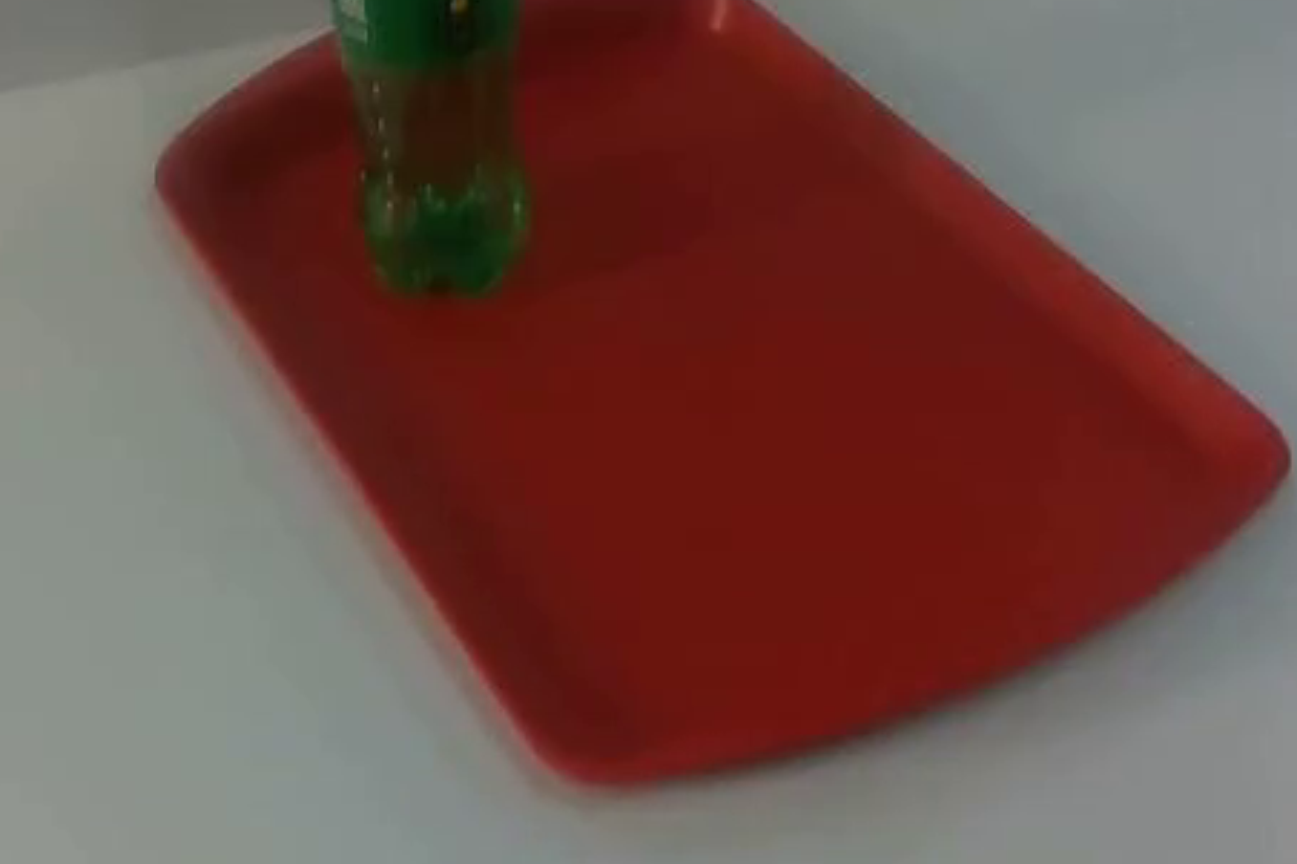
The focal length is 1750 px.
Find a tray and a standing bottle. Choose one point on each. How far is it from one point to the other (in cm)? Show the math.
Tray: at (833, 480), depth: about 55.9 cm
Standing bottle: at (434, 113), depth: about 57.0 cm
Gap across the image: about 17.4 cm
Depth gap = 57.0 - 55.9 = 1.1 cm
Straight-line distance = sqrt(gap across the image^2 + depth gap^2) = sqrt(17.4^2 + 1.1^2) = 17.4 cm
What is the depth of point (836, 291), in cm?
62.0
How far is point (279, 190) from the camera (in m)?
0.68
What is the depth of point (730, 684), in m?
0.51
